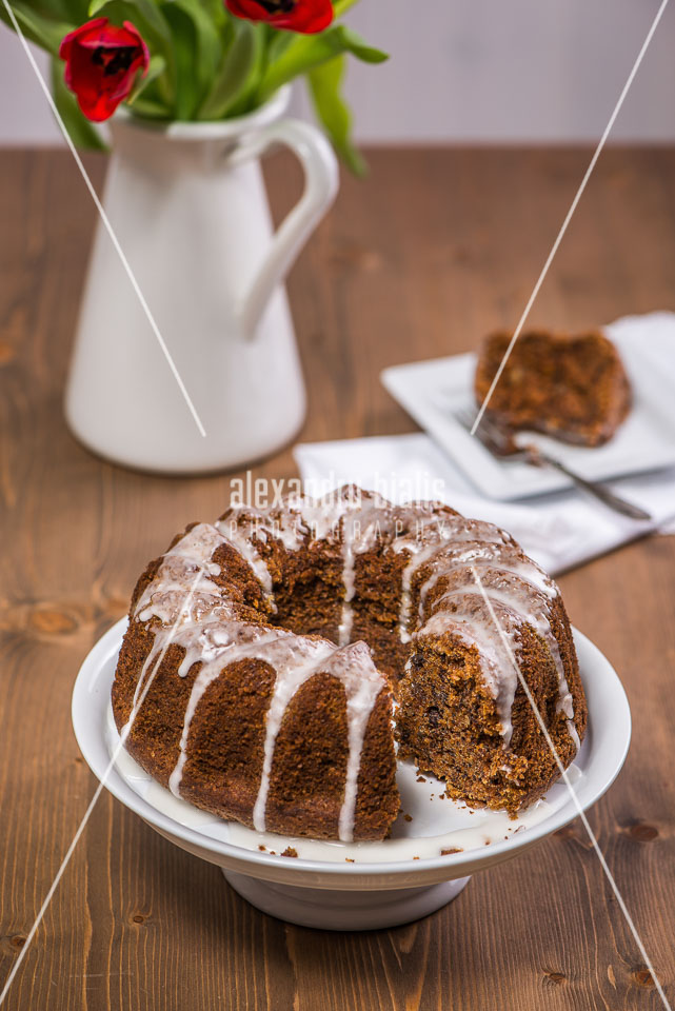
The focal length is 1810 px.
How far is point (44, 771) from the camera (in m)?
0.981
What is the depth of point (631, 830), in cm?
95.5
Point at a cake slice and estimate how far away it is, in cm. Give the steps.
Position in the image: (556, 385)
Edge pixels: (476, 369), (630, 400)
Size in the image = √((630 − 476)² + (400 − 369)²) = 157 px
Actual size ≈ 10.7 cm
Depth = focal length × actual size / size in the image = 1810 × 10.7 / 157 = 123.4 cm
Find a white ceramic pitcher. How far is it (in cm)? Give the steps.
Position in the image: (195, 295)
Edge pixels: (160, 469), (230, 121)
Size in the image = √((230 − 160)² + (469 − 121)²) = 355 px
Actual size ≈ 22.4 cm
Depth = focal length × actual size / size in the image = 1810 × 22.4 / 355 = 114.2 cm
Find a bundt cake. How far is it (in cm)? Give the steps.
Position in the image: (315, 676)
Edge pixels: (117, 668), (576, 663)
Size in the image = √((576 − 117)² + (668 − 663)²) = 459 px
Actual size ≈ 22.2 cm
Depth = focal length × actual size / size in the image = 1810 × 22.2 / 459 = 87.5 cm
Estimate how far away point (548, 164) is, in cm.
159.8
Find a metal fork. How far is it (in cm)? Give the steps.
Position in the image: (541, 459)
Edge pixels: (455, 415), (651, 520)
Size in the image = √((651 − 455)² + (520 − 415)²) = 222 px
Actual size ≈ 14.7 cm
Depth = focal length × actual size / size in the image = 1810 × 14.7 / 222 = 119.9 cm
